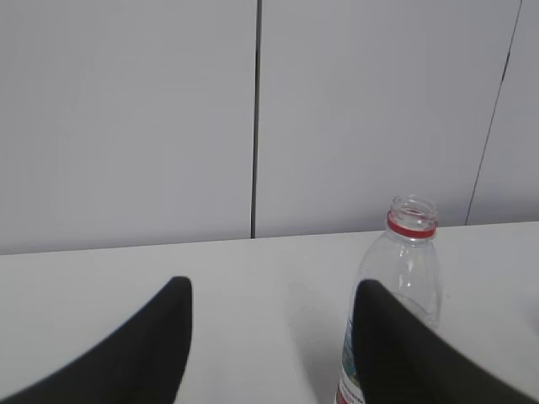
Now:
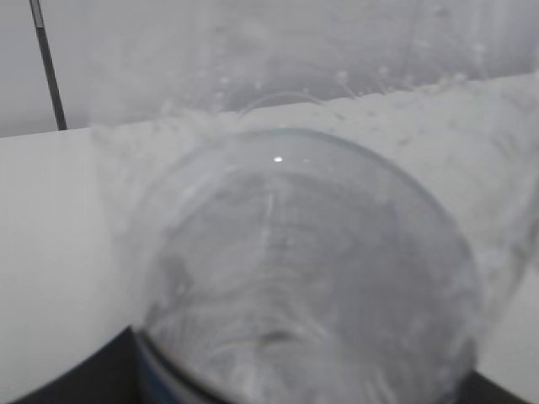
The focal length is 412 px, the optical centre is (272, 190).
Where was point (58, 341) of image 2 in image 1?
[296, 357]
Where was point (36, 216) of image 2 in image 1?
[277, 302]
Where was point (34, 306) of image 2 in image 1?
[284, 342]
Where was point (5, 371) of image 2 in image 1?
[279, 365]
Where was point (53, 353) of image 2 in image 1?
[295, 361]
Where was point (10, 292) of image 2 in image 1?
[274, 335]
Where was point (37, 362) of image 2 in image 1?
[290, 364]
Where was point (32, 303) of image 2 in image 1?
[283, 341]
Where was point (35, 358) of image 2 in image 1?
[289, 362]
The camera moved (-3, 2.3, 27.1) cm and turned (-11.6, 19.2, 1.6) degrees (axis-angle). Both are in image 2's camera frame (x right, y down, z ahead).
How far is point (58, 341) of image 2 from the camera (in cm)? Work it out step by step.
Same point in image 1: (296, 357)
Lens distortion: small
With the camera's turn undone = (296, 357) rotated by (11.6, -19.2, -1.6) degrees = (161, 271)
Parallax in x = 161 − 58 = 103 px
Pixels from centre = 161 − 272 = -111 px
Depth = (focal length × move right − pixels from centre × move ahead) / parallax = (412 × (-3) − (-111) × 27.1) / 103 = (-1236 − (-3008.1)) / 103 = 1772.1 / 103 = 17.2 cm
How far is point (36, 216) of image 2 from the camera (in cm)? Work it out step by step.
Same point in image 1: (277, 302)
Lens distortion: small
With the camera's turn undone = (277, 302) rotated by (11.6, -19.2, -1.6) degrees = (138, 221)
Parallax in x = 138 − 36 = 102 px
Pixels from centre = 138 − 272 = -134 px
Depth = (focal length × move right − pixels from centre × move ahead) / parallax = (412 × (-3) − (-134) × 27.1) / 102 = (-1236 − (-3631.4)) / 102 = 2395.4 / 102 = 23.5 cm
